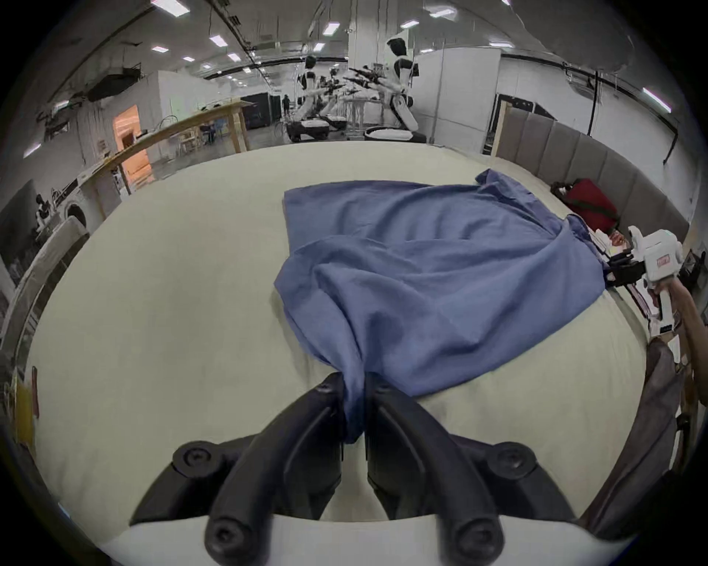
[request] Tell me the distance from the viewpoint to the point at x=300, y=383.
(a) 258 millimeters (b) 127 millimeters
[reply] (b)
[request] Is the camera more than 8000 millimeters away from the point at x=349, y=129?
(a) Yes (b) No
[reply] (b)
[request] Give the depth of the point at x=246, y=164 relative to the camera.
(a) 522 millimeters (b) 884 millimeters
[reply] (a)
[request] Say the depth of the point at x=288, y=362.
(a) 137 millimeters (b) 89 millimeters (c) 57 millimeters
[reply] (a)
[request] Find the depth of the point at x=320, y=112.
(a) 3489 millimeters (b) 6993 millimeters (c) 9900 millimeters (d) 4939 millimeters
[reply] (a)
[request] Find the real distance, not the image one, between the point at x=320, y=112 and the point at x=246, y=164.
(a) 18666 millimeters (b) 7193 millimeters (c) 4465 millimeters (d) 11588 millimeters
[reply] (c)
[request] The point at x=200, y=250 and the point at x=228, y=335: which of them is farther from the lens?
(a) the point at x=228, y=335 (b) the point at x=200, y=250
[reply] (b)
